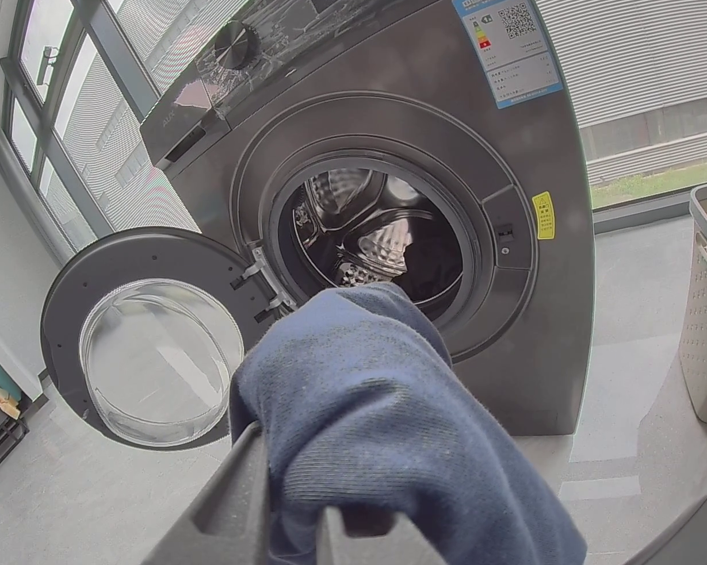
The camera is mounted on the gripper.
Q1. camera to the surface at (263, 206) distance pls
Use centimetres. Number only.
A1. 43.6

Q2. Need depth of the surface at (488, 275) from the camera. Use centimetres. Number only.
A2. 37.6

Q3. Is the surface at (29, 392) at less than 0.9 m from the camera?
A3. No.

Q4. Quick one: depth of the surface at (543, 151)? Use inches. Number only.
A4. 10.3

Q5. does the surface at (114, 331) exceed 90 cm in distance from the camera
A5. No.

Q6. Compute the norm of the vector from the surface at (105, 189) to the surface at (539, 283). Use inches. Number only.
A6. 105.1

